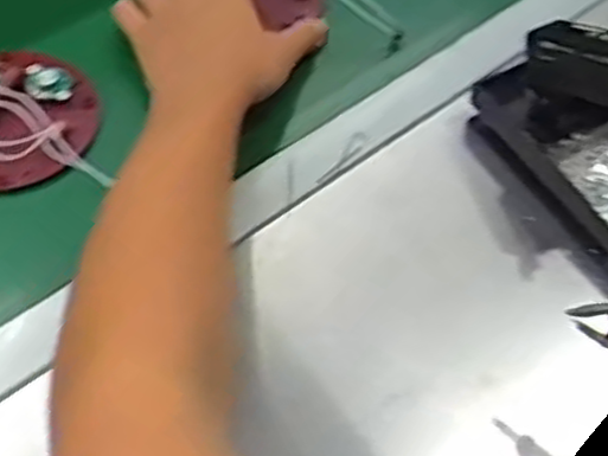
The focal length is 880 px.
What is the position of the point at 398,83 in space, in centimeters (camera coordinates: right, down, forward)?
(6.5, -9.9, 60.3)

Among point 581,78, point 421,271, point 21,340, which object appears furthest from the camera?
point 421,271

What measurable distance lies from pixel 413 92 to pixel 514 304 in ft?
0.534

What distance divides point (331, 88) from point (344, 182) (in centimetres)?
12.3

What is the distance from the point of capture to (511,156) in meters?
0.584

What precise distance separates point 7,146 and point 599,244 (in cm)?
38.0

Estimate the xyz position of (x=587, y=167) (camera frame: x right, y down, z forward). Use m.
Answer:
(0.182, -0.039, 0.570)

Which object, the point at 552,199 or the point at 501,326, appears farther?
the point at 501,326

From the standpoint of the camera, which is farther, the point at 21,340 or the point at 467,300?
the point at 467,300

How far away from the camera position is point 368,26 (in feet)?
2.106

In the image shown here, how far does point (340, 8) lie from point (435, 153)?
0.428 ft

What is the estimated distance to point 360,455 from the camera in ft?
2.339

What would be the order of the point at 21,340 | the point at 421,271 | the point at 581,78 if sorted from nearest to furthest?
the point at 21,340, the point at 581,78, the point at 421,271

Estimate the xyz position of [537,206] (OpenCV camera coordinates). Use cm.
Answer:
(15.1, -1.4, 57.2)

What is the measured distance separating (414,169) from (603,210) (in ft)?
0.395

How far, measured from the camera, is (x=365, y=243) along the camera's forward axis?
58.4 centimetres

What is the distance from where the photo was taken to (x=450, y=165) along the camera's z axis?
0.591 metres

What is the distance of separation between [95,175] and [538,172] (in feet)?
0.940

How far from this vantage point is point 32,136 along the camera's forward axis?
1.851 ft

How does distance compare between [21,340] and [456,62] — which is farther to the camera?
[456,62]

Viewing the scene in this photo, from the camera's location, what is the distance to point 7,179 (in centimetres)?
55.5

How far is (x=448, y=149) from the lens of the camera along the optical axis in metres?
0.593

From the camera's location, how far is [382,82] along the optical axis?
66.1cm
